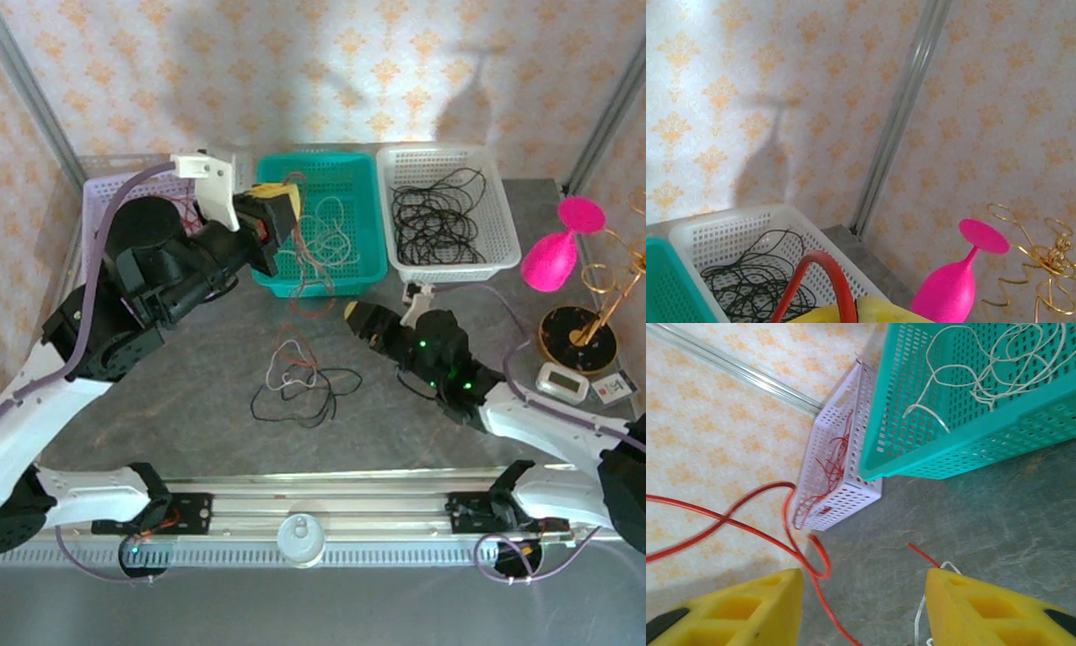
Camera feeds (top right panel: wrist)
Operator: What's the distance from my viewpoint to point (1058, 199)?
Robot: around 70.0 cm
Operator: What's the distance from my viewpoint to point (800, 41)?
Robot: around 67.9 cm
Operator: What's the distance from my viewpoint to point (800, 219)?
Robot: around 80.9 cm
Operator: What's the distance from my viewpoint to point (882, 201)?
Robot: around 100.6 cm
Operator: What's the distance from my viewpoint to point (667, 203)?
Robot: around 67.2 cm
